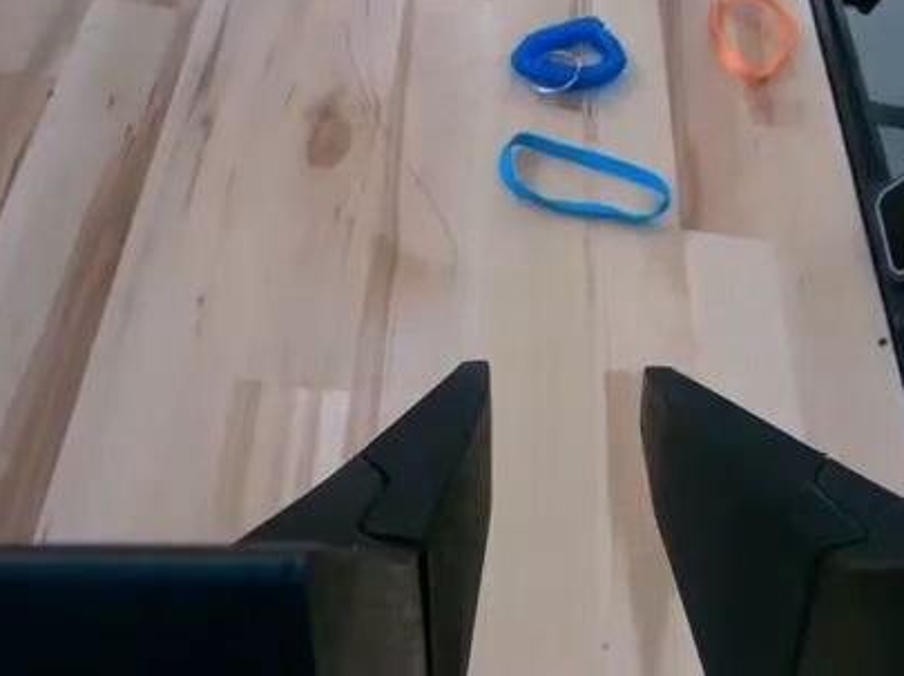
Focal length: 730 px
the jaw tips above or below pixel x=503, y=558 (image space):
Above
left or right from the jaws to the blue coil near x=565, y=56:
Right
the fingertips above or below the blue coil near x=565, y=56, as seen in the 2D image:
Below
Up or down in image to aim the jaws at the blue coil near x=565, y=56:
Up
